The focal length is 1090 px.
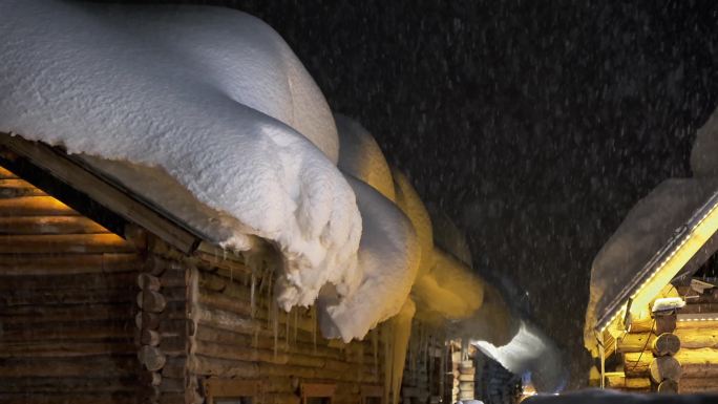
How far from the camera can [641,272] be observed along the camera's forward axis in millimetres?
12000

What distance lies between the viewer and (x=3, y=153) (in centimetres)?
887

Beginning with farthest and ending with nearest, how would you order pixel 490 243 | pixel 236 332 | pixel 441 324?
pixel 490 243, pixel 441 324, pixel 236 332

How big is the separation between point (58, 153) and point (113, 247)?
103cm

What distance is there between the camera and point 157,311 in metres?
8.93

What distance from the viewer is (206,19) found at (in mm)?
11633

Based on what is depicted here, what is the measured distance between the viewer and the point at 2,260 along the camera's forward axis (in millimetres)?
9219

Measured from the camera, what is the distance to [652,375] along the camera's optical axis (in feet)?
40.1

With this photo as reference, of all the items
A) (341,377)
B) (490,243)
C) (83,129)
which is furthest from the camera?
(490,243)

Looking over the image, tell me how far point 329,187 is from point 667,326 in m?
5.21

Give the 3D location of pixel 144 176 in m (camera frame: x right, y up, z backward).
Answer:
(-1.69, 0.20, -8.55)

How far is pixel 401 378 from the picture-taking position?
51.7 feet

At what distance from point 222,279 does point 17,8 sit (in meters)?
2.97

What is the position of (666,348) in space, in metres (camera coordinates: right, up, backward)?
(3.43, -1.64, -12.16)

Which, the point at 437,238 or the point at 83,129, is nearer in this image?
the point at 83,129

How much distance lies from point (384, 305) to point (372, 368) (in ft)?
13.0

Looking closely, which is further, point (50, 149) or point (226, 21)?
point (226, 21)

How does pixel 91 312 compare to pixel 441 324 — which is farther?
pixel 441 324

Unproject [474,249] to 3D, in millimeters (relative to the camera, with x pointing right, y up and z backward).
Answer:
(4069, -1657, -38188)

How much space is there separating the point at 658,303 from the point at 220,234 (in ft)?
19.3

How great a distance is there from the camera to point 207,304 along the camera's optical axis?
9.56 metres

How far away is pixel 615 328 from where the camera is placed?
1277cm

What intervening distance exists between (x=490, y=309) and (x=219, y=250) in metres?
9.62
